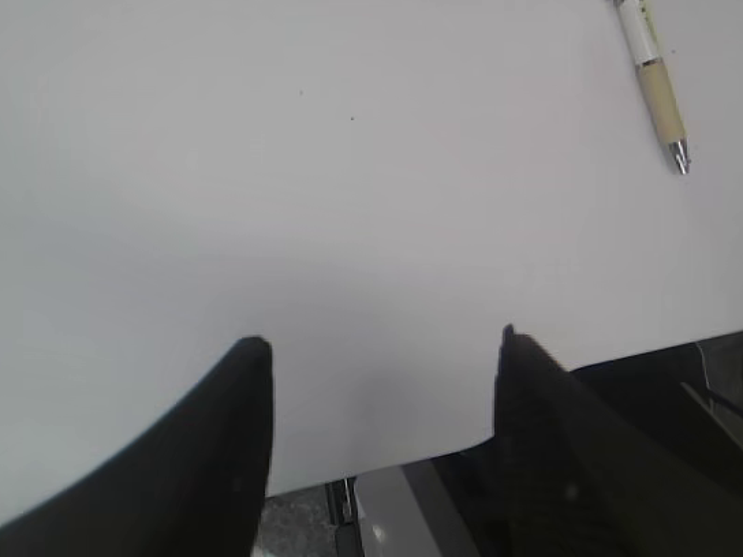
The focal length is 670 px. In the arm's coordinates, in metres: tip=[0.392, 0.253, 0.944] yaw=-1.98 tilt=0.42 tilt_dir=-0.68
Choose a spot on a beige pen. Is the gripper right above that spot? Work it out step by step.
Beige pen: at (660, 107)
Where the gripper would land: (332, 290)
Offset right in the picture ≈ 0.150 m
Offset up in the picture ≈ 0.086 m
Picture right, in the arm's axes = (cos(yaw), sin(yaw)) = (cos(-1.98), sin(-1.98)) = (-0.398, -0.917)
Picture up, in the arm's axes = (-sin(yaw), cos(yaw)) = (0.917, -0.398)
Move = offset right × picture right + offset up × picture up = 0.150 × (-0.398, -0.917) + 0.086 × (0.917, -0.398) = (0.019, -0.172) m
Target = tip + move = (0.392, 0.253) + (0.019, -0.172) = (0.411, 0.081) m
Length of the move = √(0.019² + (-0.172)²) = 0.173 m
Lined up (within 0.02 m)? 0.173 ≥ 0.02, so no
